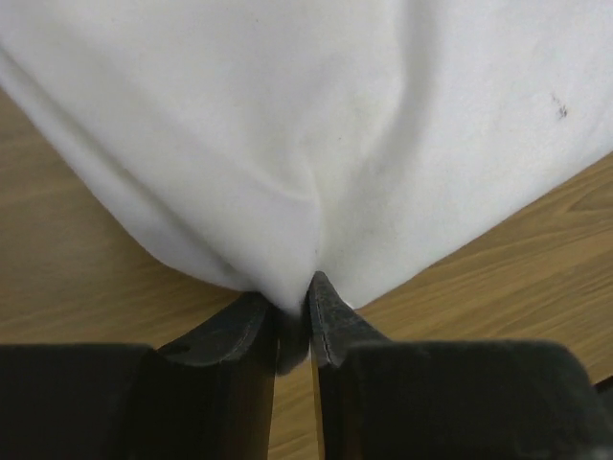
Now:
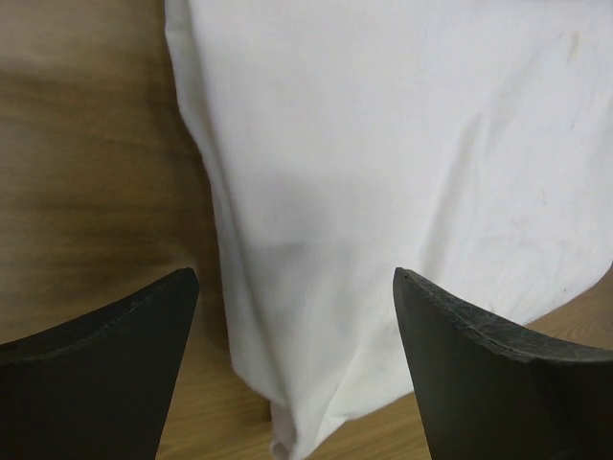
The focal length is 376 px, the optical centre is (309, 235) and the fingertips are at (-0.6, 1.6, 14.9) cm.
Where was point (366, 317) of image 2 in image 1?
[313, 156]
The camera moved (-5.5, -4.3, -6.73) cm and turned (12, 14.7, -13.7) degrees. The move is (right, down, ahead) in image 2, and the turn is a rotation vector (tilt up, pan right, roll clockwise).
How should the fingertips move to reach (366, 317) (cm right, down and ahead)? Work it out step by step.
In image 1: (313, 156)
Lens distortion: small
With the camera's turn undone = (313, 156) rotated by (-12, -14.7, 13.7) degrees = (226, 226)
Disparity in x = 226 - 366 = -140 px
Pixels from centre = 226 - 309 = -83 px
Depth = (focal length · move right - pixels from centre · move ahead) / disparity = (376 · (-5.5) - (-83) · (-6.73)) / (-140) = (-2068 - 558.59) / (-140) = -2626.59 / (-140) = 18.8 cm
Right of the camera = (x - centre x) · depth / focal length = (366 - 309) · 18.8 / 376 = 2.9 cm
Down from the camera = (y - centre y) · depth / focal length = (317 - 235) · 18.8 / 376 = 4.1 cm
Offset = (right, down, depth) - fingertips = (2.9, 4.1, 18.8) - (-0.6, 1.6, 14.9) = (3.5, 2.5, 3.9) cm
Between the fingers? no
